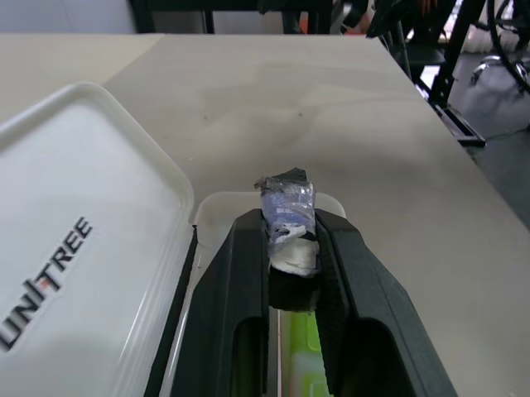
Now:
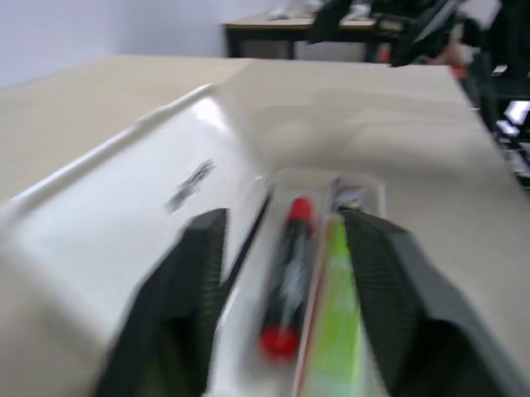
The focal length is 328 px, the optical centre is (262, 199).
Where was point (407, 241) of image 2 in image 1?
on the gripper
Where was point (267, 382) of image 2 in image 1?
out of view
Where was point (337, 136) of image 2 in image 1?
[274, 132]
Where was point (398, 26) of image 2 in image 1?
out of view
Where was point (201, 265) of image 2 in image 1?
on the gripper
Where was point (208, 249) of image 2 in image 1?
on the gripper
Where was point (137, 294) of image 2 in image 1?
on the gripper
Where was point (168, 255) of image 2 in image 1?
on the gripper
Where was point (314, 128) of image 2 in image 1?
[244, 123]
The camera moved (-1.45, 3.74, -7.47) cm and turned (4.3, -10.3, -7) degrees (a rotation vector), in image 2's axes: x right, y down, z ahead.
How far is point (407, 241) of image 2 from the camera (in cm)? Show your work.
In image 1: it moves with the camera, so can't triangulate
Depth ≈ 7.3 cm
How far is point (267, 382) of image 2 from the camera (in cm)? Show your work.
In image 1: out of view, so can't triangulate
Depth ≈ 14.7 cm
